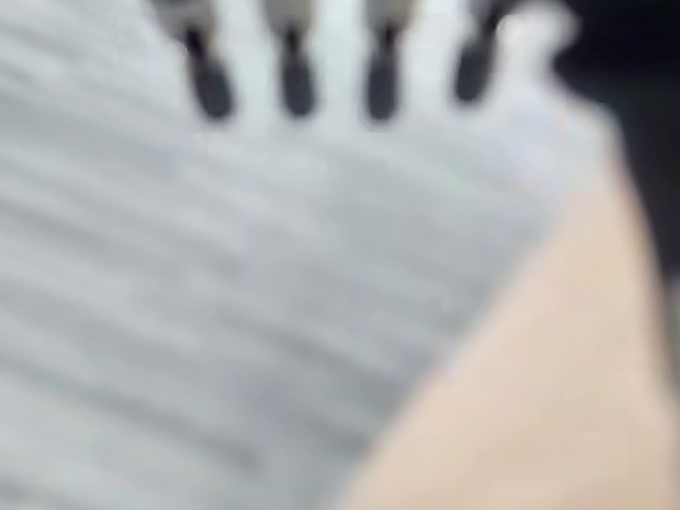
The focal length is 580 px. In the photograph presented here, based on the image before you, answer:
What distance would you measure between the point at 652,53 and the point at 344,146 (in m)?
1.01

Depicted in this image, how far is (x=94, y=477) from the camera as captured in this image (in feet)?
1.73

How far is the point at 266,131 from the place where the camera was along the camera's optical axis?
1.02 m

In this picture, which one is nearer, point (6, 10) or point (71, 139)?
point (71, 139)

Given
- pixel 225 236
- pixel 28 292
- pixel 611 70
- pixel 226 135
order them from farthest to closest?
pixel 226 135
pixel 225 236
pixel 28 292
pixel 611 70

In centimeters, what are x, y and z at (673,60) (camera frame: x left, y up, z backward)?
(-4.0, 2.3, -7.3)

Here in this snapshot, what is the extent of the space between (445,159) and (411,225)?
0.786ft

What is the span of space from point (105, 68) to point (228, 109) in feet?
3.15

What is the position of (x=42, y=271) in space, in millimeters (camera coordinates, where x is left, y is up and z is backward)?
(342, -21, -675)

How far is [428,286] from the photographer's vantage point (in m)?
0.88

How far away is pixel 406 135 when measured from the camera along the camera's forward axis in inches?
46.15

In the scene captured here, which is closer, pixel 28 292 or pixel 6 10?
pixel 28 292

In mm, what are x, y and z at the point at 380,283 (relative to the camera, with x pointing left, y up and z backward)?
(-58, -42, -854)

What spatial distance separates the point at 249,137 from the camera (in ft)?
3.26

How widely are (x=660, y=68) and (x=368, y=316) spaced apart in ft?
2.40

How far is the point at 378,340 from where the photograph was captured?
77.1 centimetres

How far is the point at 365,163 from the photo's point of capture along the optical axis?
41.59 inches

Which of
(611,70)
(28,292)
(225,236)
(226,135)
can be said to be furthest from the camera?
(226,135)

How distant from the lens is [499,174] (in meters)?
1.18

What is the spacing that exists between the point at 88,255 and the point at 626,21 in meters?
0.72

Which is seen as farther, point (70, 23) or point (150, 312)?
point (70, 23)

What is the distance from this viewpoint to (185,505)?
536 millimetres

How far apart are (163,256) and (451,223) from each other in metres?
0.50
